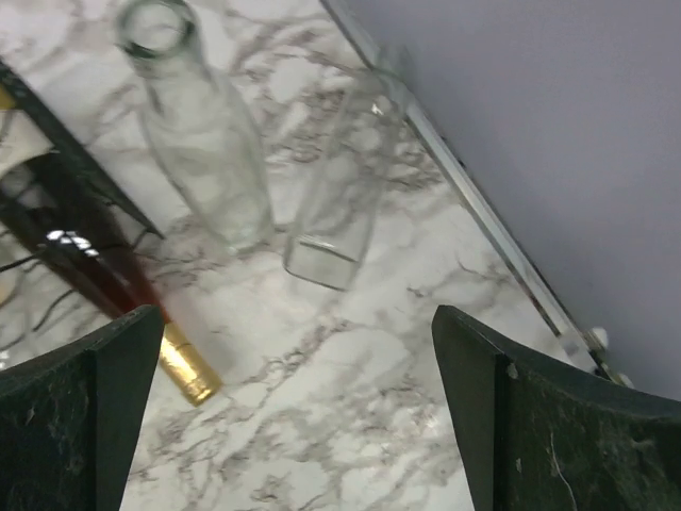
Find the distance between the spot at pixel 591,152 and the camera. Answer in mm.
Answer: 344 millimeters
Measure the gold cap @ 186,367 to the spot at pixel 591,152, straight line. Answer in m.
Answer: 0.334 meters
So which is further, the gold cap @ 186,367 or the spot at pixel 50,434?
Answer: the gold cap @ 186,367
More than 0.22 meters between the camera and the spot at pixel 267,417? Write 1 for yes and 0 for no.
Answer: 1
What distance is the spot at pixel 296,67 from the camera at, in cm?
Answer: 45.2 centimeters
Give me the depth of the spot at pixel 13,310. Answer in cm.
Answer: 36.9 centimeters
